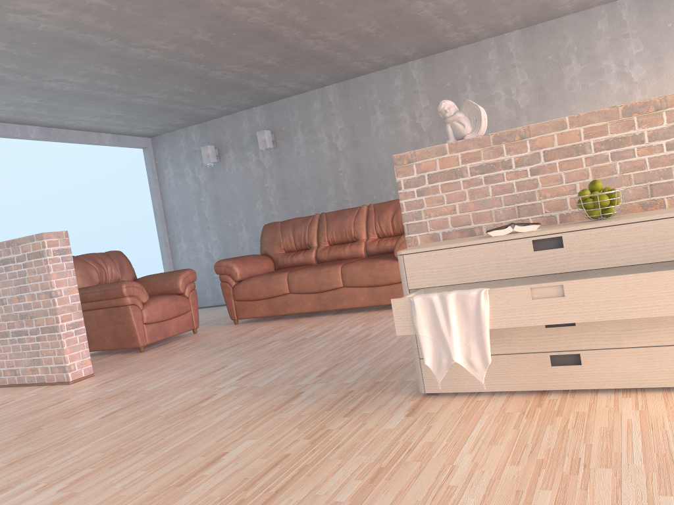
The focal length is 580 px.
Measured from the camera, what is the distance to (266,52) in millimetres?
5356

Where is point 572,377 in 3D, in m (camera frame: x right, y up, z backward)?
(0.86, -0.46, -2.14)

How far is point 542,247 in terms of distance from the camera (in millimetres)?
2166

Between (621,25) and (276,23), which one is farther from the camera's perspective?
(621,25)

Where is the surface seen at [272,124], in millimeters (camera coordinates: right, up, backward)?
(-803, 1602, -7306)

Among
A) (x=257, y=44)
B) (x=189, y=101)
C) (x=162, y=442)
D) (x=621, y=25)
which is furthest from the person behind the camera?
(x=189, y=101)

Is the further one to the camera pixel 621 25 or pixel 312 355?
pixel 621 25

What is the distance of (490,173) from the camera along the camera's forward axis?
264 cm

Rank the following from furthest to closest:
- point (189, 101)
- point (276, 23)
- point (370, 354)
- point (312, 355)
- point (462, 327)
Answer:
point (189, 101), point (276, 23), point (312, 355), point (370, 354), point (462, 327)

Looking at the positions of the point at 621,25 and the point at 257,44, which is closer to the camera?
the point at 257,44

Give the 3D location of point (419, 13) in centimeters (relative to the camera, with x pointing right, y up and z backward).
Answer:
(71, 205, -500)

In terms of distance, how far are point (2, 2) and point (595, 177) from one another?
358cm

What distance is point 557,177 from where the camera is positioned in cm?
252

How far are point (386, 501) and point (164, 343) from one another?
13.3 feet

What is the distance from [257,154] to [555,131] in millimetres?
5367

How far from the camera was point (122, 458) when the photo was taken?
2262 mm

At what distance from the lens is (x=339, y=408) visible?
245 centimetres

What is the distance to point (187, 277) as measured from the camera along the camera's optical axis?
5512 millimetres

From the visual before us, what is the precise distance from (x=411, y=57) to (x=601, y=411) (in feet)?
16.7

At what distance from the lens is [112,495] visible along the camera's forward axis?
191 centimetres

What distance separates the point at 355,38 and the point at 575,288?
4097mm

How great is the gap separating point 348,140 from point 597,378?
5.16m

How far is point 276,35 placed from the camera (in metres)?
4.97
